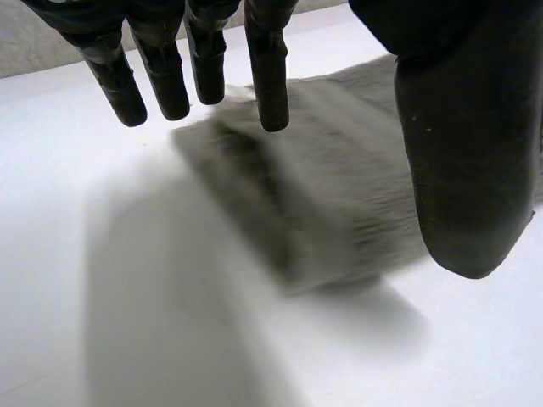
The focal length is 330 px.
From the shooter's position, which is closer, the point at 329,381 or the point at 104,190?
the point at 329,381

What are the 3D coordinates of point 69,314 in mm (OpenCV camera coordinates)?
(-111, 59, 181)

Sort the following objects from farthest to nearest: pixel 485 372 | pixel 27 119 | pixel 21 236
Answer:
pixel 27 119 > pixel 21 236 > pixel 485 372

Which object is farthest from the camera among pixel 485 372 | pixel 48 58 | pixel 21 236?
pixel 48 58

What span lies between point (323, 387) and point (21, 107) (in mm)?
443

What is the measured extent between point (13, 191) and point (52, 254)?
0.289 ft

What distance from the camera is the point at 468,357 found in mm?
157

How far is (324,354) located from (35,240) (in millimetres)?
197

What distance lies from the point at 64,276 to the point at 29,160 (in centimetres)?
15.2

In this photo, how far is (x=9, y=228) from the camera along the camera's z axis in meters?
0.227

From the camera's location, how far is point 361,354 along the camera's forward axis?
16.0 cm

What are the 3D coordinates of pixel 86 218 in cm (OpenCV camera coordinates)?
(-13.0, 0.8, 23.1)

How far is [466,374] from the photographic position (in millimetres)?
151

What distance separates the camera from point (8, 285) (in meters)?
0.195

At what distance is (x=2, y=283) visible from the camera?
19.6cm

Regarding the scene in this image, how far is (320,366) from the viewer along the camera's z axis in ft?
0.514

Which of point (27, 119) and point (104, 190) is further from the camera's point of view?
point (27, 119)

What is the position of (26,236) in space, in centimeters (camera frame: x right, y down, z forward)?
(-16.4, 2.1, 22.1)

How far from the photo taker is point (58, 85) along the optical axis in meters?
0.434

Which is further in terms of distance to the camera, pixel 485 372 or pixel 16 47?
pixel 16 47

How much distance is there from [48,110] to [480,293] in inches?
17.28

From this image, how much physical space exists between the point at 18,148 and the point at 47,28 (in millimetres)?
287

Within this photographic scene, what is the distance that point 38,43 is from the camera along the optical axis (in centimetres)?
48.7
